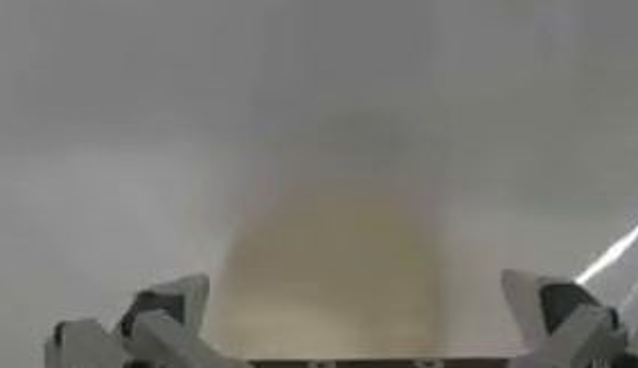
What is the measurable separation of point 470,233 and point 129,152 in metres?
0.126

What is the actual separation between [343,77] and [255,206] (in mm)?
55

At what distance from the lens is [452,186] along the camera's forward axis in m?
0.275

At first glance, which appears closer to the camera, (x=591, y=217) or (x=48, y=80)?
(x=48, y=80)

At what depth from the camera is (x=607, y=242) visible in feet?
0.933

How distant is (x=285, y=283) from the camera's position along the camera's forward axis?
0.883 feet

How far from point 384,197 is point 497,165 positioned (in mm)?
44

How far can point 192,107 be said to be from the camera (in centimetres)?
25.8

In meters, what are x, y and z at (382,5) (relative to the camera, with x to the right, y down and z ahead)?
(0.023, -0.064, 0.263)

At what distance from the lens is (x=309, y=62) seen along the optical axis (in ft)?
0.860

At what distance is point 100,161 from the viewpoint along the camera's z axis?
0.255m

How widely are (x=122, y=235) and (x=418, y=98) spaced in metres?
0.115

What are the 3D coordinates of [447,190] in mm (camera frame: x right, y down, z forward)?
(47, 2, 275)

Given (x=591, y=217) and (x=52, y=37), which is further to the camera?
(x=591, y=217)

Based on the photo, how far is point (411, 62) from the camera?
10.52 inches

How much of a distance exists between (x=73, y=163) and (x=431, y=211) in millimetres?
128

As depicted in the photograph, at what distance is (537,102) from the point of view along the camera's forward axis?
0.902 ft

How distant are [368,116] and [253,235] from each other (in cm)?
5.9

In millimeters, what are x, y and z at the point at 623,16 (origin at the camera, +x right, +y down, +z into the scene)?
(115, -63, 275)

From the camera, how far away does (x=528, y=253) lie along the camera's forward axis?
0.922ft
